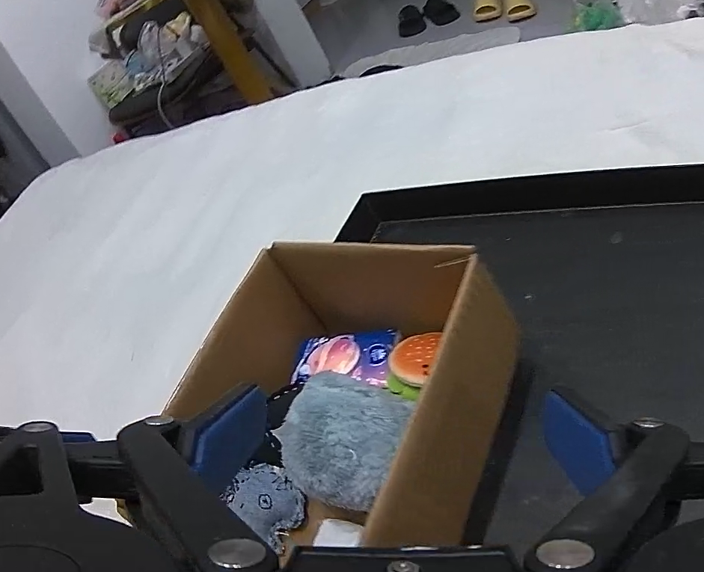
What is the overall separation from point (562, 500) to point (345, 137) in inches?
20.06

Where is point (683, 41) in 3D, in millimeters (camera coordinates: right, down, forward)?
(361, -269, 493)

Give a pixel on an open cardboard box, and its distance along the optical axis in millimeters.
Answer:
(447, 394), 246 millimeters

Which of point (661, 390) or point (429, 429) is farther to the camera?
point (661, 390)

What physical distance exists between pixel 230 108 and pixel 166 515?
1549 millimetres

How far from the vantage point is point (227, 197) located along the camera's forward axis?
2.245 feet

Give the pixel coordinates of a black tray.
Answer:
(687,304)

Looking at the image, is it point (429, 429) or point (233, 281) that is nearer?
point (429, 429)

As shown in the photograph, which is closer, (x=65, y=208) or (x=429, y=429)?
(x=429, y=429)

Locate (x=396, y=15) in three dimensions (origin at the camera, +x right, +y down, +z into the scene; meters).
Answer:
(0.175, -1.173, 2.221)

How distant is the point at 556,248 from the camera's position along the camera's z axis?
0.377 metres

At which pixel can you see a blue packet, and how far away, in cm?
[339,357], 35.7 cm

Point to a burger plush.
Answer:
(416, 360)

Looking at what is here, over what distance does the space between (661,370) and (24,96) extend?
1834 mm

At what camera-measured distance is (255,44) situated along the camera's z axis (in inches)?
67.06

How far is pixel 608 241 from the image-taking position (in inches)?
14.03

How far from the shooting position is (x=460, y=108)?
0.591m

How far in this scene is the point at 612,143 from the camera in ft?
1.444

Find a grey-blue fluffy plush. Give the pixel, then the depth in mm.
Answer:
(346, 439), 257 mm

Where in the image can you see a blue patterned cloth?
(260, 502)

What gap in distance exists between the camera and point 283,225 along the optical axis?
0.579m

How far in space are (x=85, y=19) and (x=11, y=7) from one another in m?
0.275

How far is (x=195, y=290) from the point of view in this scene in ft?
1.867
